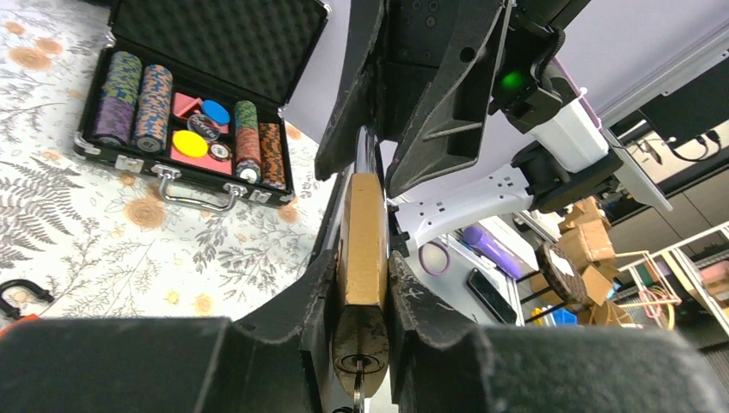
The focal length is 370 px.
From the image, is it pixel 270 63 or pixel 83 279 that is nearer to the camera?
pixel 83 279

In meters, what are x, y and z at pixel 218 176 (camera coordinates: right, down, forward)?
(-0.214, -0.049, 0.535)

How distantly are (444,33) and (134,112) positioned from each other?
0.478 meters

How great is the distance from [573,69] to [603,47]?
0.054 meters

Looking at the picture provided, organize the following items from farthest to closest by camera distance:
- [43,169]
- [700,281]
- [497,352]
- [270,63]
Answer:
[700,281], [270,63], [43,169], [497,352]

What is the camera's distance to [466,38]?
180 millimetres

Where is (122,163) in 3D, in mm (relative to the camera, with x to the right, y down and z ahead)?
(-310, -59, 465)

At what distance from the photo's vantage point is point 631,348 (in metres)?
0.033

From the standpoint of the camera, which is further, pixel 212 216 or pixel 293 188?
pixel 293 188

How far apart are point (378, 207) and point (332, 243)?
55.0cm

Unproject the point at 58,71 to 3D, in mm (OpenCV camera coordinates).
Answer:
(-427, -192, 508)

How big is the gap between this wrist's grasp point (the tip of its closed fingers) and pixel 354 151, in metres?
0.075

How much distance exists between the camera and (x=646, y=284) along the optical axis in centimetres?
359.7

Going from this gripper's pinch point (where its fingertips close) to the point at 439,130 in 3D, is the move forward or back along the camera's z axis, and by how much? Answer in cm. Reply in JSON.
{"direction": "forward", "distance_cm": 4.5}

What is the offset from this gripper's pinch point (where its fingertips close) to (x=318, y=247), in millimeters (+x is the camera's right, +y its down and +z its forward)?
(-80, 45, 489)

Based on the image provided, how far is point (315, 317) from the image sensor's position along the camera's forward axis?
0.085m

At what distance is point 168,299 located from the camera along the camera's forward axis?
0.435 meters

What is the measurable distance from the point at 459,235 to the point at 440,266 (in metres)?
0.182

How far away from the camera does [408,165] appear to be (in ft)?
0.589

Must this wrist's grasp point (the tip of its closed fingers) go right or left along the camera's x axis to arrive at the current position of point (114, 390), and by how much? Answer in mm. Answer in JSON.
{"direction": "left", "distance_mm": 19}

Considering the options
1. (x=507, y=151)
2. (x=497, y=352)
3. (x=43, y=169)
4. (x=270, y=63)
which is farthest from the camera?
(x=507, y=151)

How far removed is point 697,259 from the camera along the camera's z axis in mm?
3649

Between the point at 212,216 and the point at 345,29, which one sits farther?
the point at 345,29

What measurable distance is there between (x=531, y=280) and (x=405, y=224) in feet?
5.281

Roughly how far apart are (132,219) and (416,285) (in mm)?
470

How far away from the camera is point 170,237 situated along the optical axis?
479mm

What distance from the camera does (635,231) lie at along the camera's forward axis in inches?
163.63
